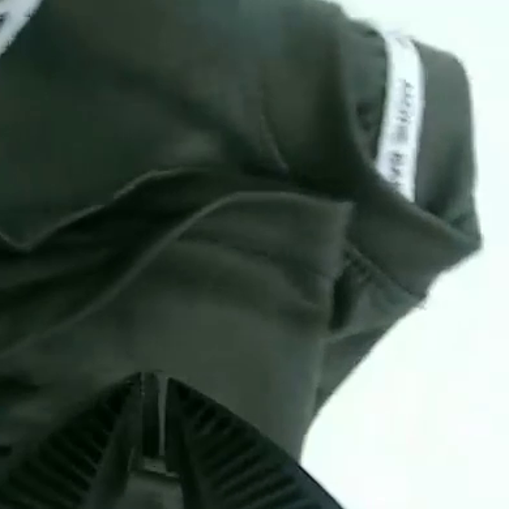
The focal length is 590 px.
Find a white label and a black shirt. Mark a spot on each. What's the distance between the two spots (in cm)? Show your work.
White label: pixel (397, 114), depth ~ 13.1 cm
Black shirt: pixel (85, 244), depth ~ 14.4 cm
Offset across the image ~ 7.6 cm
Depth offset = 14.4 - 13.1 = 1.3 cm
Total distance = sqrt(offset across the image**2 + depth offset**2) = sqrt(7.6**2 + 1.3**2) = 7.7 cm
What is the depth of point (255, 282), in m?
0.14
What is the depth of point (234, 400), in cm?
14.7
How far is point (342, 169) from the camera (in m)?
0.13
